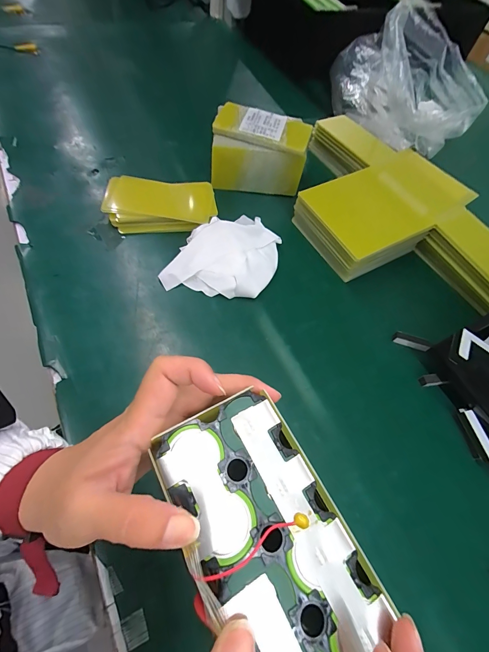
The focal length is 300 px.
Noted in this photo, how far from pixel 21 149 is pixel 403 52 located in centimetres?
67.3

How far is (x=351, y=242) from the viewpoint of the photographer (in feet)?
1.399

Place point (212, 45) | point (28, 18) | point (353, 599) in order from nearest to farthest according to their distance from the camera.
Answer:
point (353, 599), point (28, 18), point (212, 45)

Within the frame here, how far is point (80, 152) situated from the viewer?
0.471 meters

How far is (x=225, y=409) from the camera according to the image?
174mm

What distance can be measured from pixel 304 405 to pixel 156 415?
199mm

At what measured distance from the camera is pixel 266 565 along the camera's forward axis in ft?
0.465

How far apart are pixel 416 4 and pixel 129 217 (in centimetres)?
74.8

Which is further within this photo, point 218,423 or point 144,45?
point 144,45

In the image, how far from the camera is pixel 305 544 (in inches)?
5.82

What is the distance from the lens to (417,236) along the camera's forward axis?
0.412m

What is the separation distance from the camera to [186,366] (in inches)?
6.64

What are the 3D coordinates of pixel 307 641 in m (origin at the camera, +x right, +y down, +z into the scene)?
(0.027, 0.136, 0.131)

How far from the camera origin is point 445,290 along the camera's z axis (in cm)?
42.3

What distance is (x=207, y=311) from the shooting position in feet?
1.210

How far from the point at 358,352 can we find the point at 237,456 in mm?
253

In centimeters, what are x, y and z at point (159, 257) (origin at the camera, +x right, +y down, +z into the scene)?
(-11.2, -9.1, 39.5)

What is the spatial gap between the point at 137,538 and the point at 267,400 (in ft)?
0.298

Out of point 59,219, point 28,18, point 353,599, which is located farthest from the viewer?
point 28,18

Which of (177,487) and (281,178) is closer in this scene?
(177,487)

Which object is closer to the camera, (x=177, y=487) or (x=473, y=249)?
(x=177, y=487)

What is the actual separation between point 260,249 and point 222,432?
296 mm

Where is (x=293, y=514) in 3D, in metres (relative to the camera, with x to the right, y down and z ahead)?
(0.025, 0.095, 0.153)
